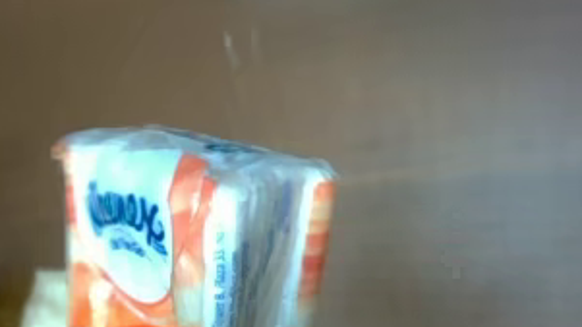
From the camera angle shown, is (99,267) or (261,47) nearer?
(99,267)

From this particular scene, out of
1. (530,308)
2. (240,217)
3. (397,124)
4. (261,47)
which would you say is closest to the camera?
(240,217)

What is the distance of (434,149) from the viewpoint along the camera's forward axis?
325 millimetres

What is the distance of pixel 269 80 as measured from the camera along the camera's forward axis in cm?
35.5

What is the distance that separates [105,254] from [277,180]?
3.3 centimetres

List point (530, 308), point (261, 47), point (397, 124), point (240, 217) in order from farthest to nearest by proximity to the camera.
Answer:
point (261, 47) → point (397, 124) → point (530, 308) → point (240, 217)

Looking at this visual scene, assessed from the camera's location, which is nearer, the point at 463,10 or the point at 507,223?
the point at 507,223

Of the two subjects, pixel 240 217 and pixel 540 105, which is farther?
pixel 540 105

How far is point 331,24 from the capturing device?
1.155ft

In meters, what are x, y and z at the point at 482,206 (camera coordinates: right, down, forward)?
(0.091, 0.021, 0.314)

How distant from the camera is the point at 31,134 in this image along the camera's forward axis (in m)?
0.391

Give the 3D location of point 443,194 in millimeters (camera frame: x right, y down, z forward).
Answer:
(74, 15, 319)

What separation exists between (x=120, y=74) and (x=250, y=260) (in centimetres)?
31.3

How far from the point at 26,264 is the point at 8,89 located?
0.389 feet

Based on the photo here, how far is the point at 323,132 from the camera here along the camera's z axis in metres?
0.341

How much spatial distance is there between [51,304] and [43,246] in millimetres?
41

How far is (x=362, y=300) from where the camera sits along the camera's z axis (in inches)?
12.57

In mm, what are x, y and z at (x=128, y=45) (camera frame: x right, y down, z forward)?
(-102, -74, 384)

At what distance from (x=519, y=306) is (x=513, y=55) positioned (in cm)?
12.1

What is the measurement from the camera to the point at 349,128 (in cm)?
33.8

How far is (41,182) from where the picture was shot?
382 mm

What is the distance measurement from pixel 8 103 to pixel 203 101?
14.2 centimetres

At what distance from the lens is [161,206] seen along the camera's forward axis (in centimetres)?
9.4
